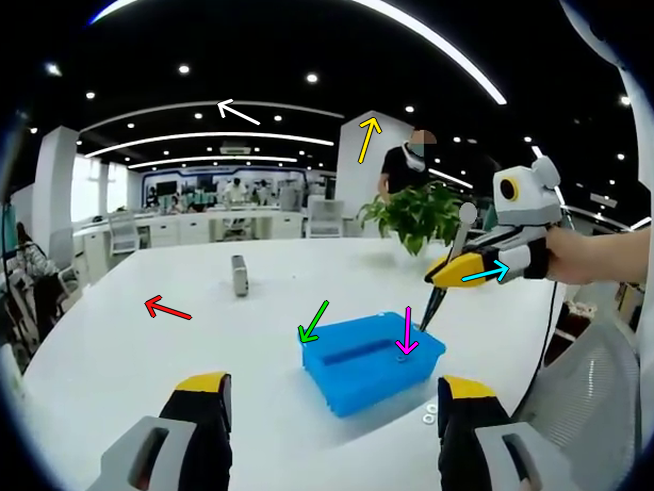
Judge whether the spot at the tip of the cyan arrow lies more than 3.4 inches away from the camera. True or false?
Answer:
True.
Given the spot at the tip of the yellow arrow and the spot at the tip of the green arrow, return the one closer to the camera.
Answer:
The spot at the tip of the green arrow.
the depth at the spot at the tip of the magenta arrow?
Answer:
Roughly 12.0 inches.
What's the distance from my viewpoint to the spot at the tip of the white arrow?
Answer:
Roughly 109.4 inches.
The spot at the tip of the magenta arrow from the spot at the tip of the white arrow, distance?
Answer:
Roughly 156.0 inches.
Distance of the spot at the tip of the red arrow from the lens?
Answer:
Roughly 15.2 inches.
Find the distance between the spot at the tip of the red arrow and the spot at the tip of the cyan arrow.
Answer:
Roughly 24.8 inches.
